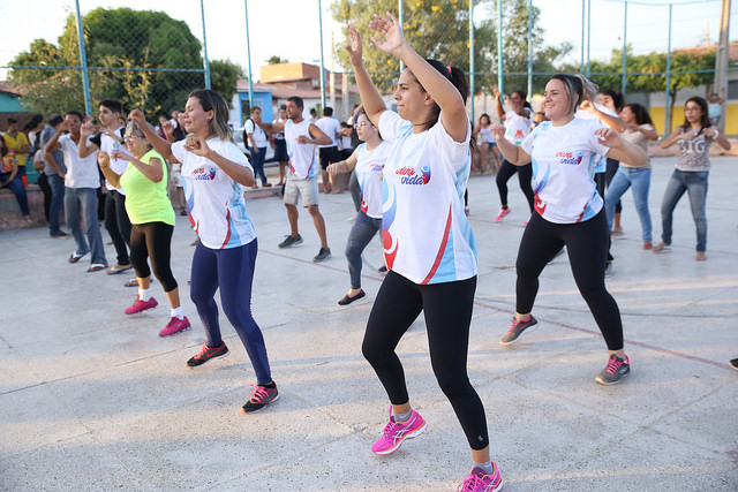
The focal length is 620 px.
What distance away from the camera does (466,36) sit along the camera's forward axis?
2012 cm

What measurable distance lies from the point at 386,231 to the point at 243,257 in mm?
1269

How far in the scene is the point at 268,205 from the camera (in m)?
12.9

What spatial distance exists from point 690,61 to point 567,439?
40.8 m

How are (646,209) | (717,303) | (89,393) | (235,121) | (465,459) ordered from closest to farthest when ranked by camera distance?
1. (465,459)
2. (89,393)
3. (717,303)
4. (646,209)
5. (235,121)

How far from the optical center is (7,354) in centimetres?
472

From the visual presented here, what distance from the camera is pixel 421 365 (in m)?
4.20

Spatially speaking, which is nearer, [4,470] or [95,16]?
[4,470]

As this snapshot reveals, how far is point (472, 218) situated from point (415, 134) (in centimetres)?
792

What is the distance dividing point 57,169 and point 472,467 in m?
8.29

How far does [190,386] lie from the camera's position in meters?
4.01

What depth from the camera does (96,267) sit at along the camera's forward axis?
7531 millimetres

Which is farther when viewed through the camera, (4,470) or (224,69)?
(224,69)

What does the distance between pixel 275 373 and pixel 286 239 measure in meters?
4.60

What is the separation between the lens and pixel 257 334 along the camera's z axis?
3678 mm

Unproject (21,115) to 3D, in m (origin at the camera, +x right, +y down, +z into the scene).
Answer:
(-8.52, -3.19, 15.12)

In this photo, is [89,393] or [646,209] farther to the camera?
[646,209]

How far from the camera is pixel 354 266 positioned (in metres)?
5.77

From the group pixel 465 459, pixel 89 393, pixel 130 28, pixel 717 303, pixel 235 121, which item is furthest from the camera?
pixel 235 121

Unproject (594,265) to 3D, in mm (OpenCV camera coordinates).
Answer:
(1392, 121, 3809)

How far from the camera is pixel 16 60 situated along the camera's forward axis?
1118 centimetres

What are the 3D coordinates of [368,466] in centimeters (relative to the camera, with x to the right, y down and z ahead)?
(0, 106, 298)

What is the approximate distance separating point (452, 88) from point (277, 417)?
2.16 m
